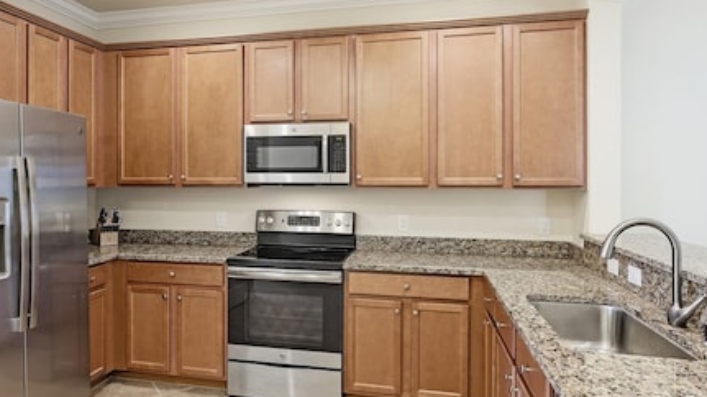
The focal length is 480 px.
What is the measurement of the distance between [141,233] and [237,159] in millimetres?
1133

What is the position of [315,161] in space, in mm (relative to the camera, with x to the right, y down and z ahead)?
(-267, -254, 3252)

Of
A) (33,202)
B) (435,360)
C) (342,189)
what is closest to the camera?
(33,202)

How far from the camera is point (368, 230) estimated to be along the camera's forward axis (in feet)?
11.7

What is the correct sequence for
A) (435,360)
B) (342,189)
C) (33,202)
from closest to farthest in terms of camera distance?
(33,202) < (435,360) < (342,189)

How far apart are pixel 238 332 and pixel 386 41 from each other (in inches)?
84.5

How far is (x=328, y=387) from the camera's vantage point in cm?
303

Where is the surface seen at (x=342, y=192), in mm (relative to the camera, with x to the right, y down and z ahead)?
(-99, -46, 3592)

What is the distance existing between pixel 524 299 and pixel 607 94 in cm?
156

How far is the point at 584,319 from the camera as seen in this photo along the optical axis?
218 cm

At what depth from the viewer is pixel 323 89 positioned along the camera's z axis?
327 centimetres

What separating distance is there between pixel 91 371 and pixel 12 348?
0.92 metres

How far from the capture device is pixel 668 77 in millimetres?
3377

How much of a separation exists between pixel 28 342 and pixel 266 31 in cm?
249

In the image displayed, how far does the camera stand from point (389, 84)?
3225 mm

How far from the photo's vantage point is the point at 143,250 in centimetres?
340

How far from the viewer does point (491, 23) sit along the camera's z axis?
3108 mm

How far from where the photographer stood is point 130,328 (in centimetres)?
321

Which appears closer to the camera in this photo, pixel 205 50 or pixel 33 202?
pixel 33 202

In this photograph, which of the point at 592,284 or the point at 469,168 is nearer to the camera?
the point at 592,284

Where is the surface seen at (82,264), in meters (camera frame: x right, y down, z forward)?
(-1.58, 0.39, 2.68)

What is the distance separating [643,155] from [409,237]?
64.4 inches
